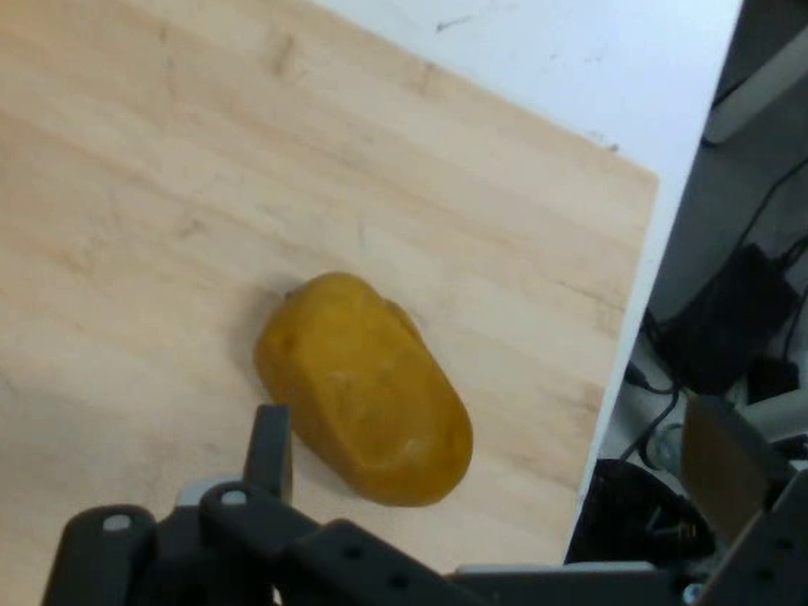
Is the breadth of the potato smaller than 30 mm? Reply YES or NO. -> NO.
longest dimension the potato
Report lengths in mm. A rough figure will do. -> Around 90 mm.
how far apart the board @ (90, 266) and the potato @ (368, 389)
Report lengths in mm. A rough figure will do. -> Around 121 mm.
